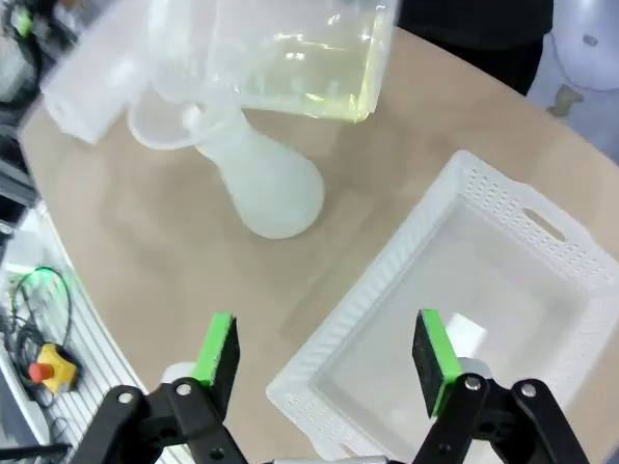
<question>Depth reading at point 320,203?</question>
<answer>approx. 421 mm</answer>
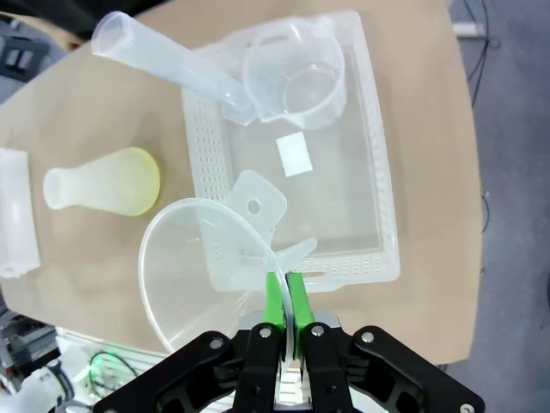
<question>Depth reading at point 121,372?</question>
<answer>approx. 731 mm</answer>
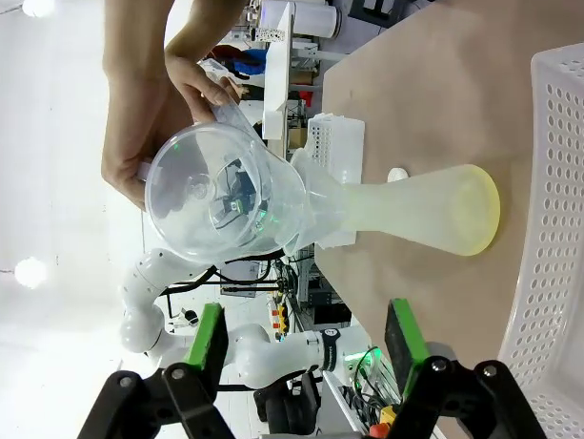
<question>Depth reading at the flask at pixel 412,214?</question>
<answer>approx. 319 mm</answer>
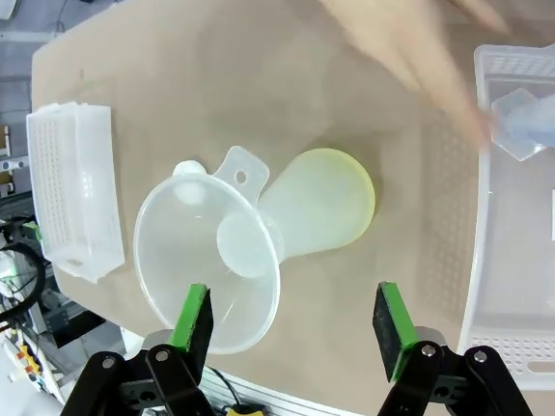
<question>Depth reading at the funnel at pixel 206,262?</question>
<answer>approx. 230 mm</answer>
